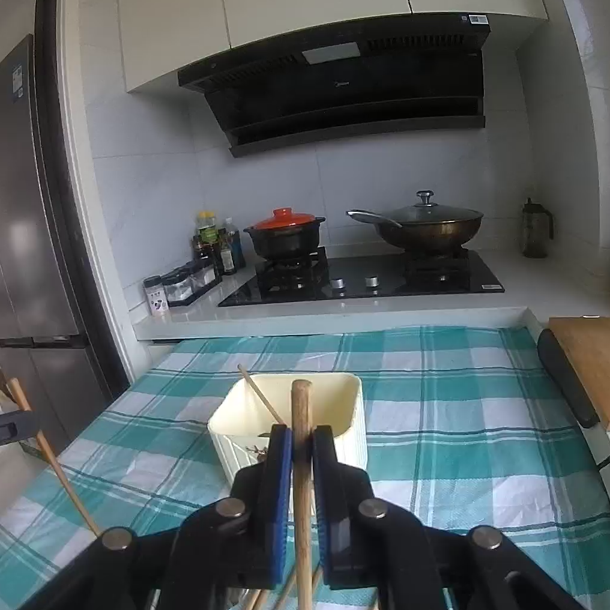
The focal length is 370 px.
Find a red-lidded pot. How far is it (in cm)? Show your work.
Pixel: (283, 236)
Endpoints: (249, 233), (319, 233)
Size in the image = 319 - 249 = 70 px
Real size ≈ 20.8 cm
Depth = focal length * real size / size in the image = 370 * 20.8 / 70 = 109.9 cm
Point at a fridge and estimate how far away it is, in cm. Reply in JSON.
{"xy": [39, 318], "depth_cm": 106.3}
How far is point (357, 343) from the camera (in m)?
0.781
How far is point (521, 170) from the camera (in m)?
1.016
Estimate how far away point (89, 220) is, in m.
0.826
